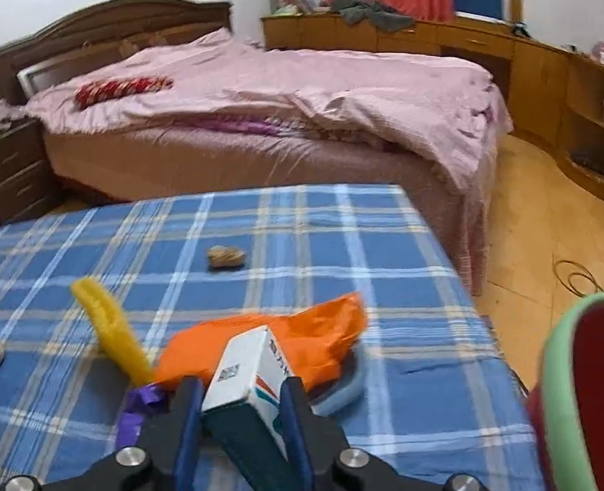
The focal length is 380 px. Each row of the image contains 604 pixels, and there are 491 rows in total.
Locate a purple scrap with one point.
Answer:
(144,410)

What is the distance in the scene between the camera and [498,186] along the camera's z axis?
1773 mm

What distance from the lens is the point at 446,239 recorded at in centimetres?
78.2

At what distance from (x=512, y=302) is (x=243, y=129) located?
0.97 m

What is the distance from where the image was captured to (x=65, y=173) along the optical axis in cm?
152.3

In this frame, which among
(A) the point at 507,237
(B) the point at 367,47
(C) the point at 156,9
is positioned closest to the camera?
(A) the point at 507,237

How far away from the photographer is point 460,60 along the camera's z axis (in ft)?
5.89

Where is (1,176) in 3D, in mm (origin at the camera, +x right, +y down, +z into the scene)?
(-1397, -390, 1349)

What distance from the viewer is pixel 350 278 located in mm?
298

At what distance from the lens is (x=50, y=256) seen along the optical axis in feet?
1.13

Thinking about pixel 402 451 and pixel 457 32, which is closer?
pixel 402 451

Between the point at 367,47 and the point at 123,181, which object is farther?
the point at 367,47

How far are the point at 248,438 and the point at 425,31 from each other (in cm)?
320.9

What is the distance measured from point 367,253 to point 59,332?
0.27 m

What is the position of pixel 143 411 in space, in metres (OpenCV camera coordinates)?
(-0.082, 0.087, 0.170)

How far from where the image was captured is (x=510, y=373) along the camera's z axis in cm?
21.5

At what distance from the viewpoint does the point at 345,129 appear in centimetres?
83.1

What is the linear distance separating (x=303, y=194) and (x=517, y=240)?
51.26 inches
